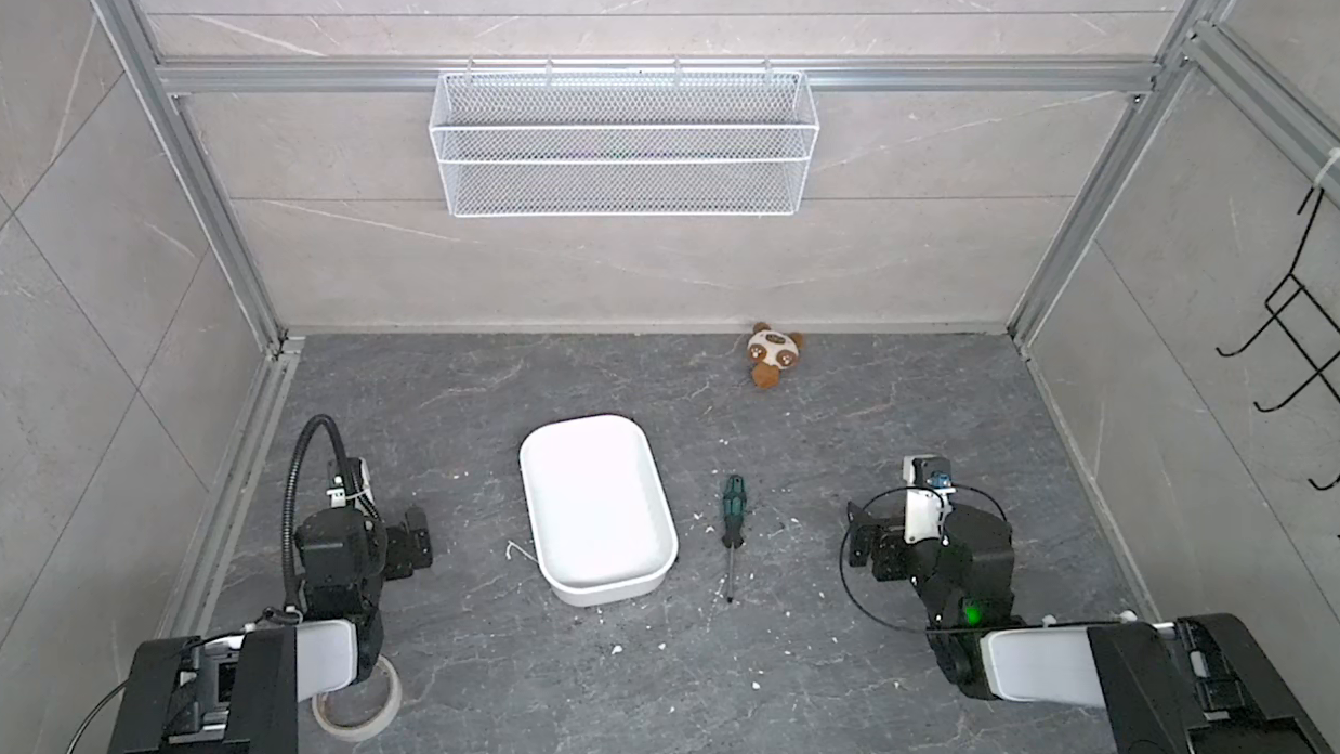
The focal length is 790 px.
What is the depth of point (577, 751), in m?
0.84
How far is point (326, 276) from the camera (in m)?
1.19
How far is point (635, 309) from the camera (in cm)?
124.9
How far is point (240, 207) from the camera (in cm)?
109.4
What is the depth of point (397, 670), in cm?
88.3
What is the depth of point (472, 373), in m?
1.18
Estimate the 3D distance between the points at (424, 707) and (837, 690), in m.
0.46
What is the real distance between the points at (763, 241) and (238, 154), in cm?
71.9
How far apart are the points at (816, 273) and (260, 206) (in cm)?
80.0
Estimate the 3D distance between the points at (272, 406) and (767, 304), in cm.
76.9
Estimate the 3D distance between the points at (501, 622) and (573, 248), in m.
0.53
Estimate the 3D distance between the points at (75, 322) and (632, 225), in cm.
68.0
